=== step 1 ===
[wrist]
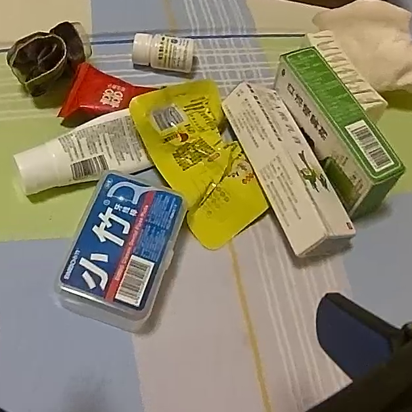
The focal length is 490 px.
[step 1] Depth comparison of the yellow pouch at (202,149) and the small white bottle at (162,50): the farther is the small white bottle.
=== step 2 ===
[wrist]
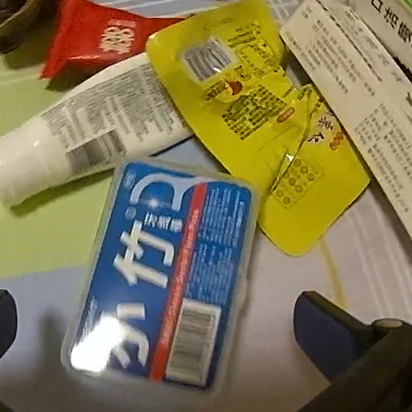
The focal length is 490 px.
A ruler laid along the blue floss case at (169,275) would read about 2.9 inches.
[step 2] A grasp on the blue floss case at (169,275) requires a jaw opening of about 2.0 inches.
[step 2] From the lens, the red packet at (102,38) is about 8.7 inches away.
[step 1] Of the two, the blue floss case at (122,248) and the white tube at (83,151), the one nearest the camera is the blue floss case.
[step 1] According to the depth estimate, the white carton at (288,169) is 12.0 inches from the camera.
